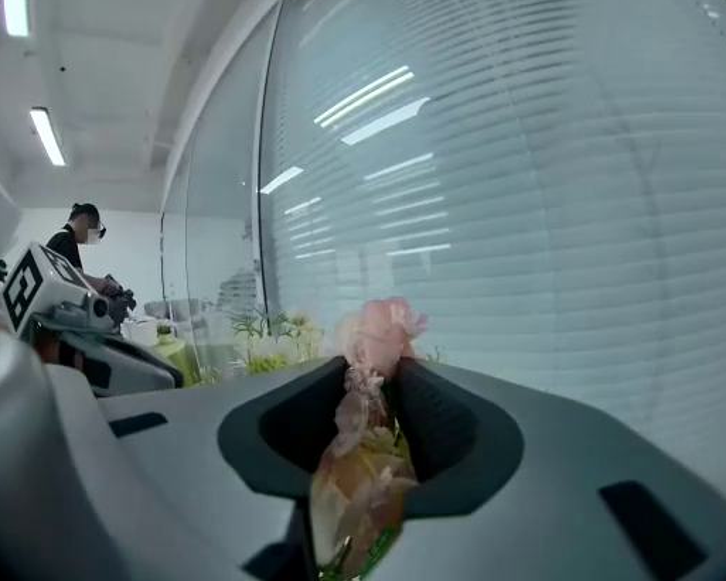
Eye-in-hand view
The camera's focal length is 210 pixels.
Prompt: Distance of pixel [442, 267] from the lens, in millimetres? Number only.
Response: 260

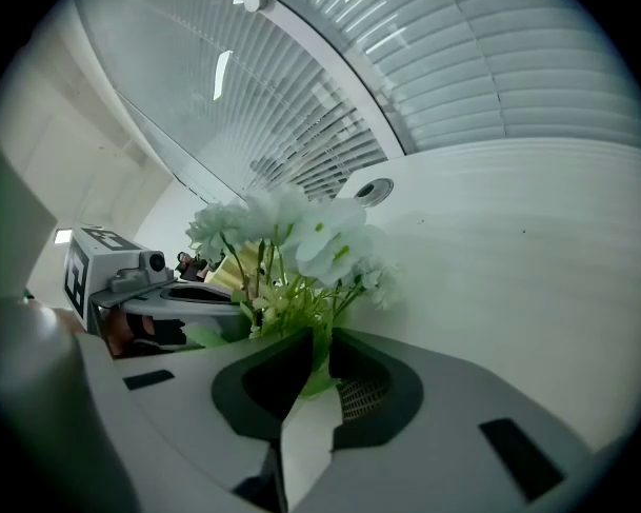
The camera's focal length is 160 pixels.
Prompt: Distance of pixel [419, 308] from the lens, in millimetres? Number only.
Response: 96

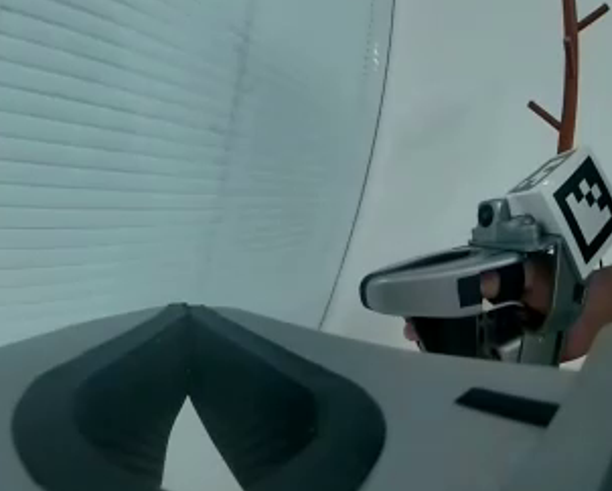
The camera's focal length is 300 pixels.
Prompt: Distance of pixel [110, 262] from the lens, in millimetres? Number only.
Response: 324

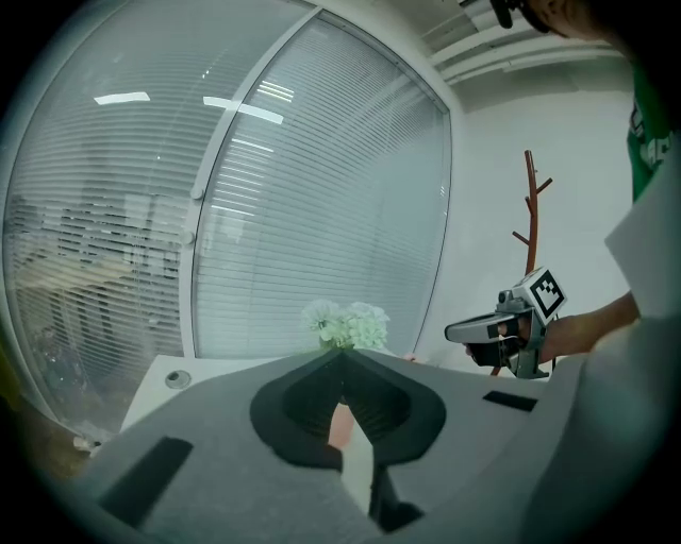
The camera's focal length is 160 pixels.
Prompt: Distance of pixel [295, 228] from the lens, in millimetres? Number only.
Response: 457

